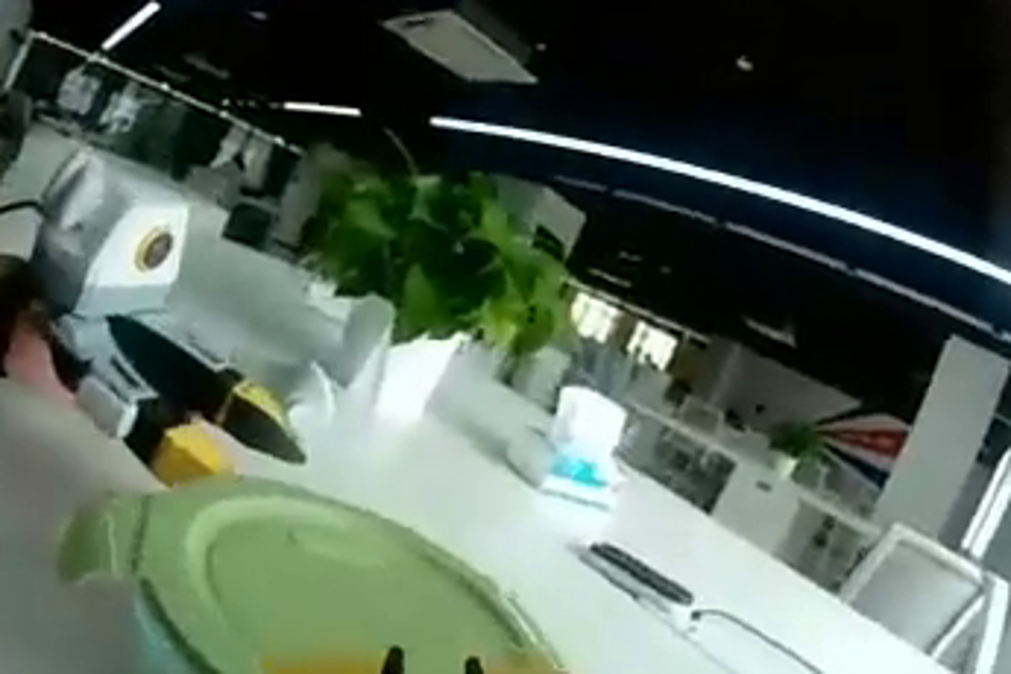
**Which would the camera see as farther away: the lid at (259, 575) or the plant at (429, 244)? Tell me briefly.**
The farther one is the plant.

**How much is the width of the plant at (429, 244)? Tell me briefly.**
18.6 centimetres wide.

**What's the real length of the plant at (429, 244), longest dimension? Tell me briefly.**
Approximately 30.9 centimetres.

